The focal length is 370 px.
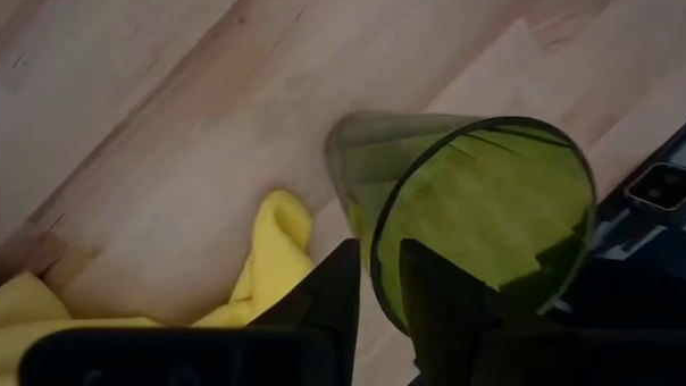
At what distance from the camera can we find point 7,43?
0.687 ft

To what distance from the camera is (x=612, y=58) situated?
0.301 metres

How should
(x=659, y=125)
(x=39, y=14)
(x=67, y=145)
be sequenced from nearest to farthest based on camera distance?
(x=39, y=14), (x=67, y=145), (x=659, y=125)

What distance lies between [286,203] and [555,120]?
23.5 centimetres

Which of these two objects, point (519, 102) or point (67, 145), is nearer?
point (67, 145)

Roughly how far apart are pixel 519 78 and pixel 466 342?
0.923 feet

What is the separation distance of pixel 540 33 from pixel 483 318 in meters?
0.292

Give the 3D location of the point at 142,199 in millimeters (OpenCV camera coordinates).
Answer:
(-137, 4, 252)

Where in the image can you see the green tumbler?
(471, 215)

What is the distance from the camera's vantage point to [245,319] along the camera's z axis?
0.273 meters

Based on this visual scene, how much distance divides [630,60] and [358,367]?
1.184ft

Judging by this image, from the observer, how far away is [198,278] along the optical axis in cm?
27.9

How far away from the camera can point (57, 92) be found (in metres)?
0.222

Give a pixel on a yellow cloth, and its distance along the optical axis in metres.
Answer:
(268, 259), 0.255 metres

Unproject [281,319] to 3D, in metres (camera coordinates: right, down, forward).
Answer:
(-0.010, 0.021, 0.061)

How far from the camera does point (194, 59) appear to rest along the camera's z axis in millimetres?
233

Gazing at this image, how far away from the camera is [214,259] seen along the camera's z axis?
0.277 m

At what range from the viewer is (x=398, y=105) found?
0.893 ft

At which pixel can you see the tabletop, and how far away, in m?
(189,112), 0.242 m

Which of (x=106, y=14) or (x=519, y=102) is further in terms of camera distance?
(x=519, y=102)
